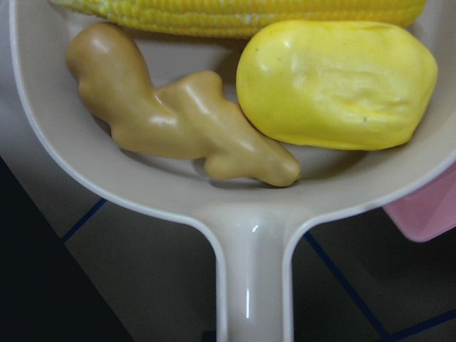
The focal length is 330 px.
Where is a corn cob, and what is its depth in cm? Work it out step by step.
Position in the image: (198, 18)
Edge pixels: (105, 18), (415, 18)
Apparent size = 415 − 105 = 310 px
Actual size ≈ 14.0 cm
Depth = focal length × actual size ÷ apparent size = 330 × 14.0 ÷ 310 = 14.9 cm
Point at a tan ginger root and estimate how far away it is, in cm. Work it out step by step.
Position in the image: (184, 119)
Edge pixels: (66, 62), (299, 172)
Apparent size = √((299 − 66)² + (172 − 62)²) = 258 px
Actual size ≈ 12.5 cm
Depth = focal length × actual size ÷ apparent size = 330 × 12.5 ÷ 258 = 16.0 cm
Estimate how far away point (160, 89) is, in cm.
16.1
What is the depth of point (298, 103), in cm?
13.7
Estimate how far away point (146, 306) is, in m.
0.576
